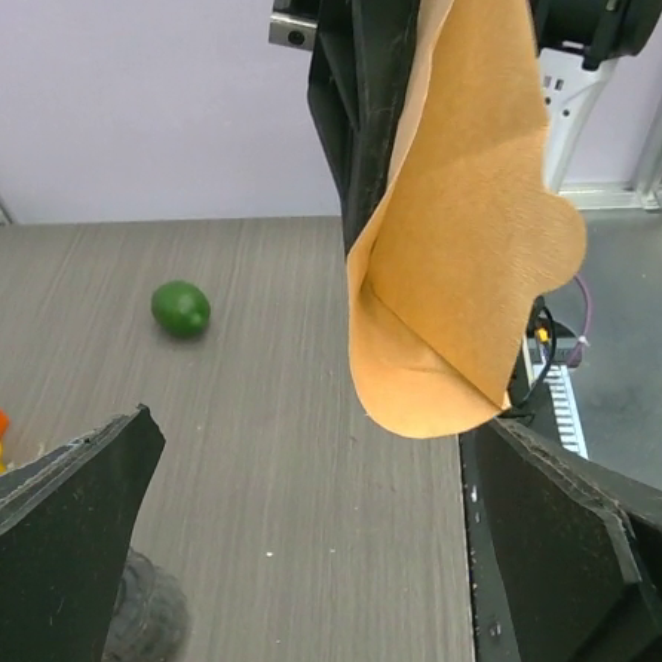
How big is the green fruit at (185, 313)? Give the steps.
Physical size ≈ 7.7 cm
Edges: (159, 287), (202, 330)
Size in pixels = √((202 - 159)² + (330 - 287)²) = 61 px
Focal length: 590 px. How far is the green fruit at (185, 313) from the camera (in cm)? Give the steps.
Distance from the camera = focal length · physical size / size in pixels = 590 · 7.7 / 61 = 74.5 cm
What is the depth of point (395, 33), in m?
0.153
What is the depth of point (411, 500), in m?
0.590
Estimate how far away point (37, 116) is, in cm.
82.4
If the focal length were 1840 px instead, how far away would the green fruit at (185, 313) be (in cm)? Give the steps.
Distance from the camera = focal length · physical size / size in pixels = 1840 · 7.7 / 61 = 232.3 cm
